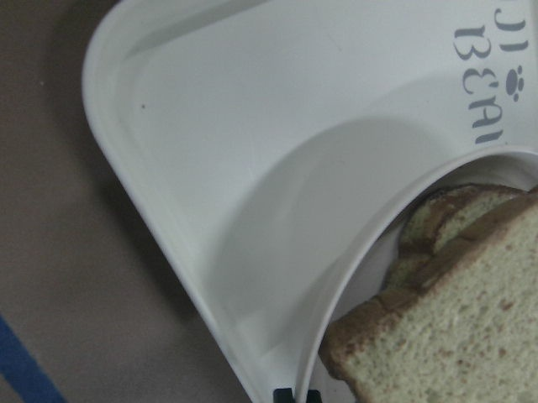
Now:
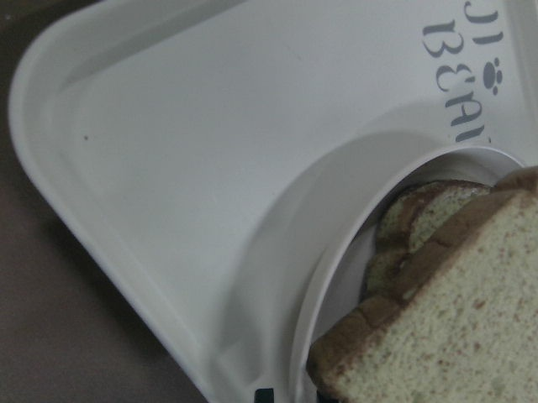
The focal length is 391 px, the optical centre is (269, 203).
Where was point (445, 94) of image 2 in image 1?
[469, 96]
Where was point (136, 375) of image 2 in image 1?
[165, 335]
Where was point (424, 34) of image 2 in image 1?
[456, 36]
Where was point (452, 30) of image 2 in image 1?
[482, 35]
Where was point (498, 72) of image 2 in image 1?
[520, 80]
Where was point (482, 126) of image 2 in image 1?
[501, 130]
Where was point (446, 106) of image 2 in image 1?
[469, 108]
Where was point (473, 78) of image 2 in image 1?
[497, 83]
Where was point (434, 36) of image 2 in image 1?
[464, 39]
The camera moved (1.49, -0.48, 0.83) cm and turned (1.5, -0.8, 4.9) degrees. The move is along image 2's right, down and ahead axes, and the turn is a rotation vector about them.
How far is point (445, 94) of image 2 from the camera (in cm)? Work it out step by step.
Same point in image 1: (469, 96)
Lens distortion: small
Corrected for the turn = (469, 96) rotated by (-1.5, 0.8, -4.9) degrees = (465, 89)
Disparity in x = 465 - 445 = 20 px
Pixels from centre = 465 - 269 = 196 px
Depth = (focal length * move right - pixels from centre * move ahead) / disparity = (391 * 1.49 - 196 * 0.83) / 20 = (582.59 - 162.68) / 20 = 419.91 / 20 = 21.0 cm
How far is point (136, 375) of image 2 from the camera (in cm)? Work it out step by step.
Same point in image 1: (165, 335)
Lens distortion: small
Corrected for the turn = (165, 335) rotated by (-1.5, 0.8, -4.9) degrees = (182, 354)
Disparity in x = 182 - 136 = 46 px
Pixels from centre = 182 - 269 = -87 px
Depth = (focal length * move right - pixels from centre * move ahead) / disparity = (391 * 1.49 - (-87) * 0.83) / 46 = (582.59 - (-72.21)) / 46 = 654.8 / 46 = 14.2 cm
